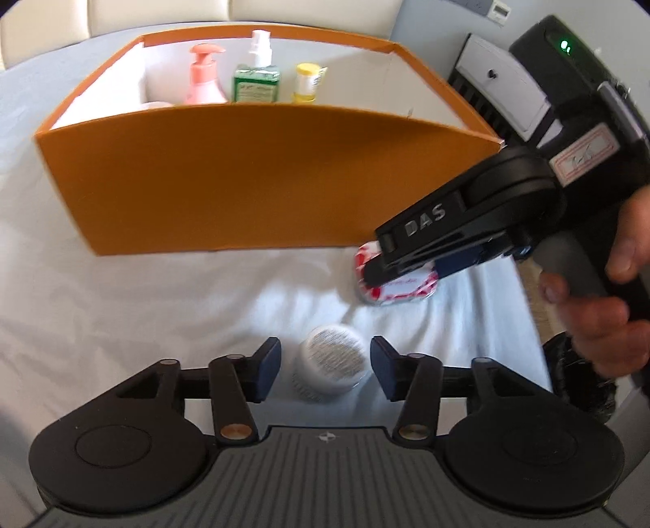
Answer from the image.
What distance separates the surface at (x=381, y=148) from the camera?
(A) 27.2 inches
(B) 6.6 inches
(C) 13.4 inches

B

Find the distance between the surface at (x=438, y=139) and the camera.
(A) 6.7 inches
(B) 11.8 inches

A

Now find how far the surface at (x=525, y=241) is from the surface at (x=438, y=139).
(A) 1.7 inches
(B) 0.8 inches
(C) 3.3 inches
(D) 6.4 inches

C

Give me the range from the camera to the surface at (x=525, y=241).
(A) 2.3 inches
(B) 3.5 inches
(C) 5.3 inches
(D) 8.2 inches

C

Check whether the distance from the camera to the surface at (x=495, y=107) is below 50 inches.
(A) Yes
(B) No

A

